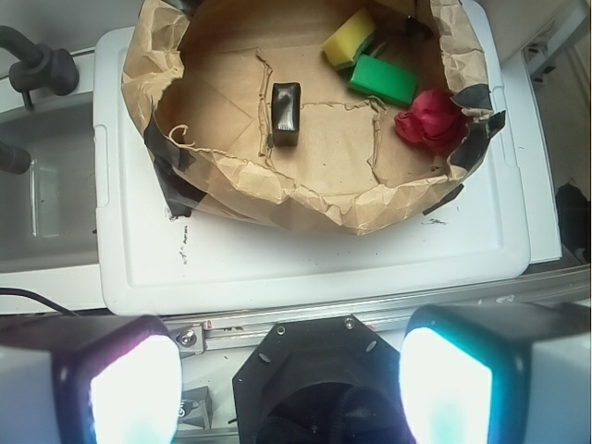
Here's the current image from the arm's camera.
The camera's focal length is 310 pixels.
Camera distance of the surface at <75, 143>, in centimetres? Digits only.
30.4
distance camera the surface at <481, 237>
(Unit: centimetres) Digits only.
27.3
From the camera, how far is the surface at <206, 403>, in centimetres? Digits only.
26.3
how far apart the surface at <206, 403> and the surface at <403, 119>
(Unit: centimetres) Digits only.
30.2
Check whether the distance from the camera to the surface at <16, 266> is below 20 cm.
No.
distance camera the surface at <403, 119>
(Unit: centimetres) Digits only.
25.8
